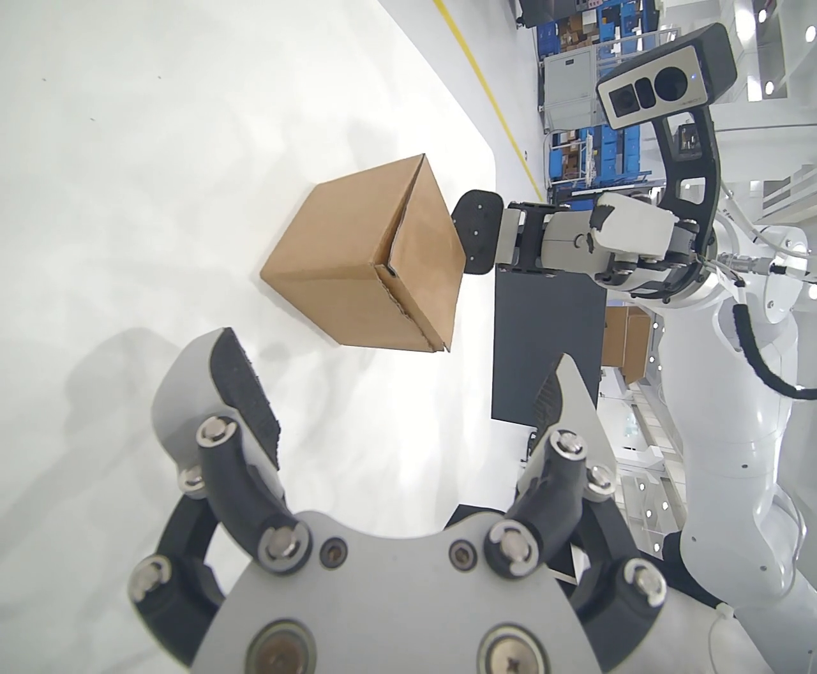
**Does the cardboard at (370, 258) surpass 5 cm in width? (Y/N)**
Y

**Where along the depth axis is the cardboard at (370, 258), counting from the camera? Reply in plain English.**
The distance between the lens and the cardboard at (370, 258) is 13.2 cm.

